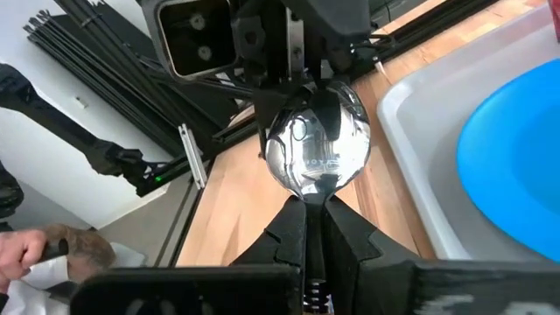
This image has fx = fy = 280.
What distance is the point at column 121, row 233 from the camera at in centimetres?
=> 316.6 centimeters.
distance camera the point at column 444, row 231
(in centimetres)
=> 24.2 centimeters.
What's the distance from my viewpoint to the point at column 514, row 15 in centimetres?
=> 40.4 centimeters.
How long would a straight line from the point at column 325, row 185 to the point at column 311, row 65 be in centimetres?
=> 10.9 centimeters.
